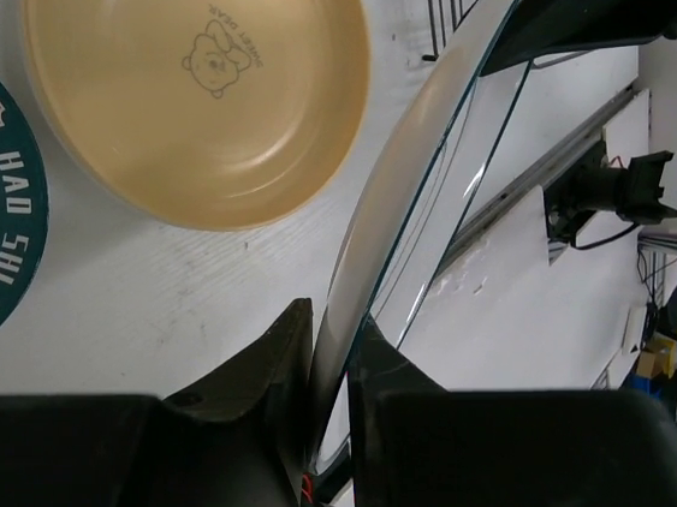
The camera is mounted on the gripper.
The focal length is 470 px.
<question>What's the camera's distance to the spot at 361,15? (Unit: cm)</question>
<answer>approx. 30.9 cm</answer>
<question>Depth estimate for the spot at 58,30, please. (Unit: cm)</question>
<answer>approx. 22.4 cm</answer>
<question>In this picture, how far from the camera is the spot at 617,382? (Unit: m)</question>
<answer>approx. 1.025 m</answer>
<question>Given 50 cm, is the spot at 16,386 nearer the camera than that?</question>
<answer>yes</answer>
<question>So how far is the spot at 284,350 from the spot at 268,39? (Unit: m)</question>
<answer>approx. 0.262 m</answer>
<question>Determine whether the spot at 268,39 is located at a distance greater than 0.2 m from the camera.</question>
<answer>yes</answer>
